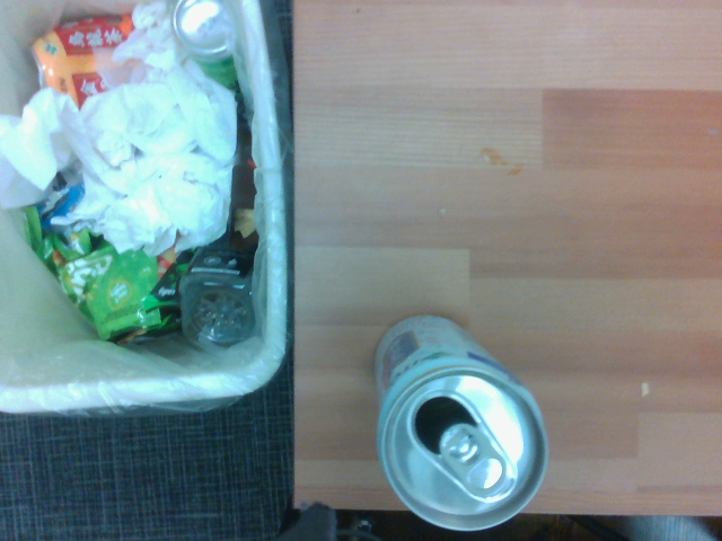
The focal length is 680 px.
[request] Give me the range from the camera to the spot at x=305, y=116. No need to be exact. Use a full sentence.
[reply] Measured from the camera, the spot at x=305, y=116 is 37cm away.
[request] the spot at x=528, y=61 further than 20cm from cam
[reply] yes
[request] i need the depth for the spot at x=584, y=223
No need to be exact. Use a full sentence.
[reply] The spot at x=584, y=223 sits 37cm from the camera.
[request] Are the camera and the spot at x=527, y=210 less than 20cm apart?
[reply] no
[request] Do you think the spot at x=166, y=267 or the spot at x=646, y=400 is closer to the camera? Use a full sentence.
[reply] Measured from the camera, the closer of the spot at x=166, y=267 and the spot at x=646, y=400 is the spot at x=646, y=400.
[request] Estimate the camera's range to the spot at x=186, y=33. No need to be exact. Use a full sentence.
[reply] The depth of the spot at x=186, y=33 is 49cm.
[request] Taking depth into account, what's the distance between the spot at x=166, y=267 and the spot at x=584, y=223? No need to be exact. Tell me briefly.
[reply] Straight-line distance, the spot at x=166, y=267 to the spot at x=584, y=223: 32cm.
